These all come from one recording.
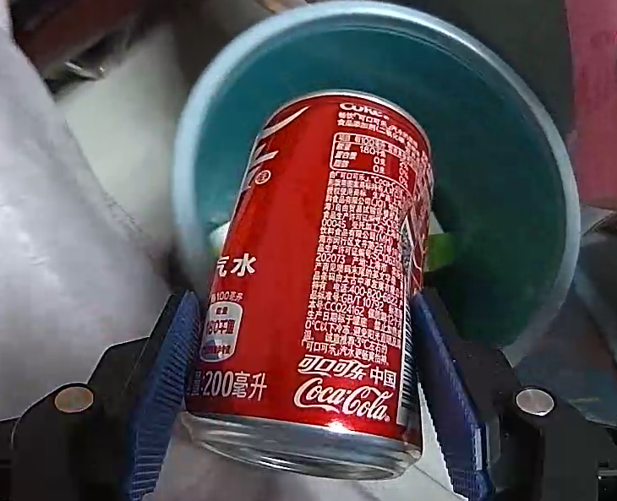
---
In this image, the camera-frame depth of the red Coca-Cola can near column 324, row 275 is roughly 104 mm.
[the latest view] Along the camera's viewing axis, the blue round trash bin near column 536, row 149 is 298 mm out.
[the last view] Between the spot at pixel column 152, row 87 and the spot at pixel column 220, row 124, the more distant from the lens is the spot at pixel column 152, row 87.
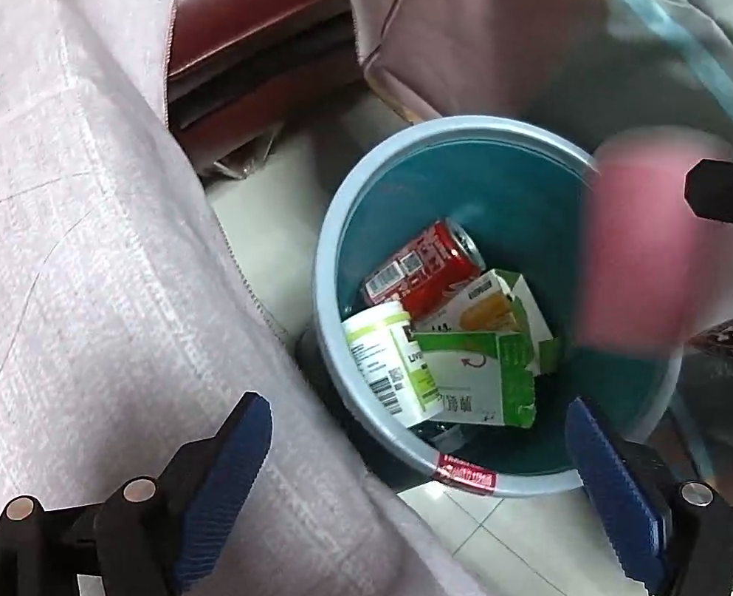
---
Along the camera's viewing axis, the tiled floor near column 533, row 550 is 571 mm out.
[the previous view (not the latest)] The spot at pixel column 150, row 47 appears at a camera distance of 731 mm.
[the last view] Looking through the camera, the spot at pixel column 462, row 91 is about 324 mm away.
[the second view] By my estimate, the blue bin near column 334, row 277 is 225 mm from the camera.
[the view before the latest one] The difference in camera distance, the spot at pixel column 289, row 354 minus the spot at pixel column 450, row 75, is -226 mm.
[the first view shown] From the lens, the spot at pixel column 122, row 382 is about 85 mm away.
